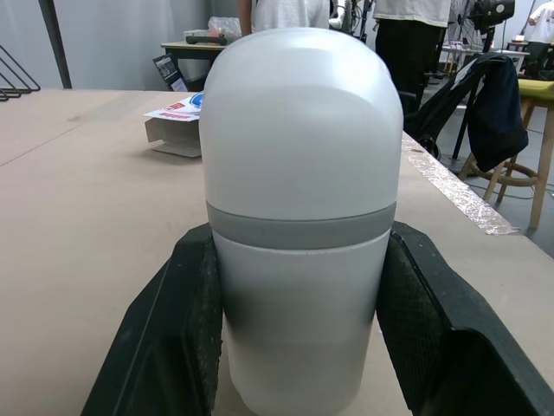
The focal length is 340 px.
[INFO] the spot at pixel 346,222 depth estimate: 6.6 cm
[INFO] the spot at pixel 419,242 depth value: 7.5 cm
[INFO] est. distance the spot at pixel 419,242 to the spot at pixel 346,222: 2.1 cm
